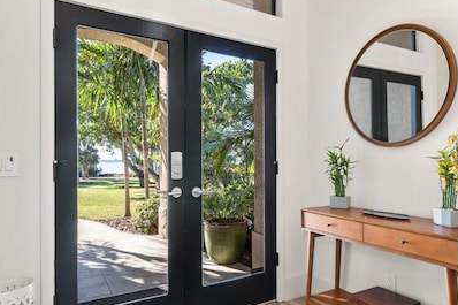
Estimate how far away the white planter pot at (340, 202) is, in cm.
251.2
